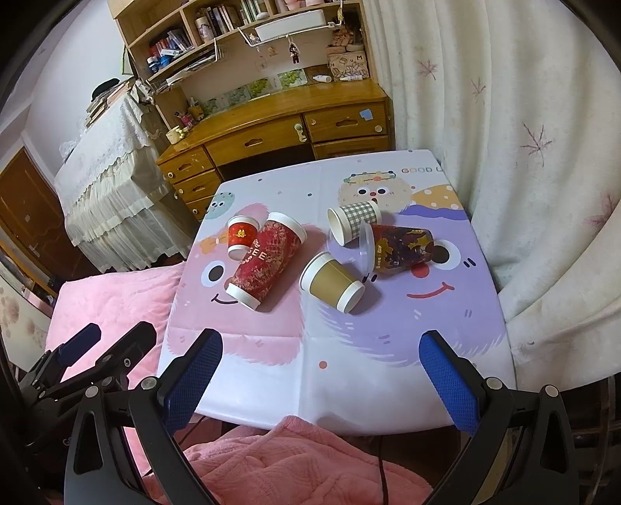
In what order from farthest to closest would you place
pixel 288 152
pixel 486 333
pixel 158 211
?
1. pixel 158 211
2. pixel 288 152
3. pixel 486 333

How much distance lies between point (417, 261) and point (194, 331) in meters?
0.44

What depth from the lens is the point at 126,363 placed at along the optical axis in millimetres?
97

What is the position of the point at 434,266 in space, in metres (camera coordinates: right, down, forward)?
(0.204, -0.002, 0.387)

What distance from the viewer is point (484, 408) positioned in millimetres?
58

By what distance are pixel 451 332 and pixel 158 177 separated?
1.58m

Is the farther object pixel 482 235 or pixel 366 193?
pixel 366 193

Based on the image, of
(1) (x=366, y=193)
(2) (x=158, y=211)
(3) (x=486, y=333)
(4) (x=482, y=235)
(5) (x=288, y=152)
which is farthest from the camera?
(2) (x=158, y=211)

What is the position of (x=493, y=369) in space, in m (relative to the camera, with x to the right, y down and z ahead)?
(0.265, 0.153, 0.265)

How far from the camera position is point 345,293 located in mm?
343

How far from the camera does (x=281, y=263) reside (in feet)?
1.36

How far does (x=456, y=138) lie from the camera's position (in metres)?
0.39

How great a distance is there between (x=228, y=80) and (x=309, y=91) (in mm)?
591

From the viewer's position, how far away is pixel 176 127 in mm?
1006

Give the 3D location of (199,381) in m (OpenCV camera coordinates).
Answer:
(-0.052, 0.049, 0.086)

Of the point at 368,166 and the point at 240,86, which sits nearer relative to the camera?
the point at 368,166

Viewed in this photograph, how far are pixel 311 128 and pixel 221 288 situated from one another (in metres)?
0.77

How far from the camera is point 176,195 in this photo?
1.24 metres

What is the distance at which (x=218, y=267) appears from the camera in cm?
50.6

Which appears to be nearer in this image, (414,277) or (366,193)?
(414,277)

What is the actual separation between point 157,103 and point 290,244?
4.472 ft

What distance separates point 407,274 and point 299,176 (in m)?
0.41

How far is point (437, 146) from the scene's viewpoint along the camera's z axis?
21.26 inches
